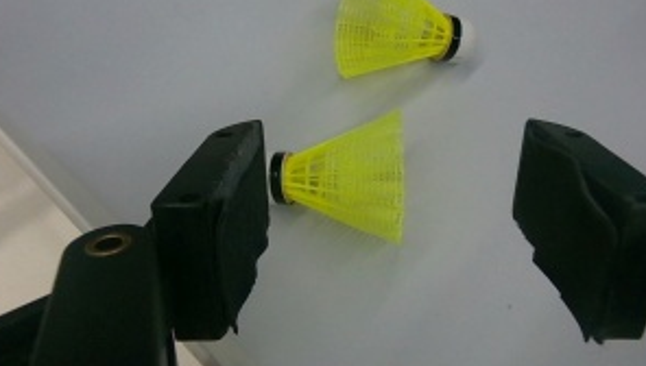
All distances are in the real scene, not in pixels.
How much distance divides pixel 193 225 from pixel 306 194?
15.2cm

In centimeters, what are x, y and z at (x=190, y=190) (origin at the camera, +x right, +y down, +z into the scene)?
(-2.2, 0.1, 8.1)

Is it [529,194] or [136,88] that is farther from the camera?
[136,88]

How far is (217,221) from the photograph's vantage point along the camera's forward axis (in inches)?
3.10

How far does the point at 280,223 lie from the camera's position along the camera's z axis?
0.822ft

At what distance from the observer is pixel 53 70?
0.273 metres

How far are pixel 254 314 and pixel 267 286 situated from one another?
0.048 feet

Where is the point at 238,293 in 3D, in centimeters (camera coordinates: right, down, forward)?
(-1.5, 2.0, 8.8)

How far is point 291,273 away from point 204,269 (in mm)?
166

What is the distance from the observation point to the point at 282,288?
24.0 cm

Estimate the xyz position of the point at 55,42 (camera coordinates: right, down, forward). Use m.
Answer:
(-0.151, -0.080, 0.279)

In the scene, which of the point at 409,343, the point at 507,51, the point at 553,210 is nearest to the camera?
the point at 553,210

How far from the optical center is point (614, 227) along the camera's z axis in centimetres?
7.3

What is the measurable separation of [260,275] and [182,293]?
16.4 centimetres

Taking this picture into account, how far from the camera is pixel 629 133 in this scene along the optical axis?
279mm

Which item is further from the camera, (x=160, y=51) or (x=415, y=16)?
(x=160, y=51)

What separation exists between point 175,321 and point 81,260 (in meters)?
0.019

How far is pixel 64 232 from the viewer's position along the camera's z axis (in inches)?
9.46

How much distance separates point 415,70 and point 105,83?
0.585ft

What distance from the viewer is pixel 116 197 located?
250 mm

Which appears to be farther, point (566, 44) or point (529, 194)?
point (566, 44)

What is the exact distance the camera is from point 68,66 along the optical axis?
10.80 inches

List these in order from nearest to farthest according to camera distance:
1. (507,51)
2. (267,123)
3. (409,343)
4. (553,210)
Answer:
1. (553,210)
2. (409,343)
3. (267,123)
4. (507,51)
